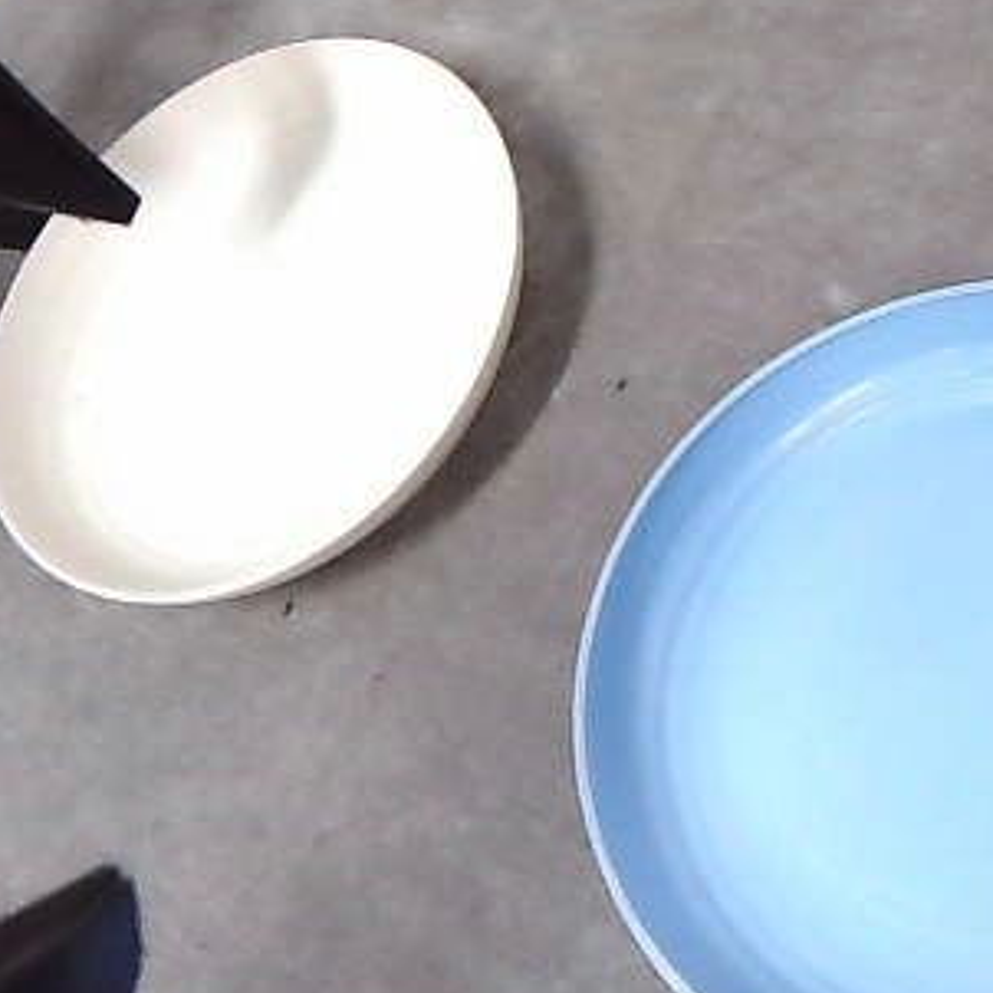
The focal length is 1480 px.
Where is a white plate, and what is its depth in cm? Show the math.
Location: (228, 379)
Endpoints: (53, 575), (459, 83)
Span in pixels = sqrt((459 - 53)**2 + (575 - 83)**2) = 638 px
True span ~ 19.7 cm
Distance from the camera = focal length * true span / span in pixels = 1480 * 19.7 / 638 = 45.7 cm
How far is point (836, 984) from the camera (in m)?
0.336
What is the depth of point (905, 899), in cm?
34.1
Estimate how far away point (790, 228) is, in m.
0.431
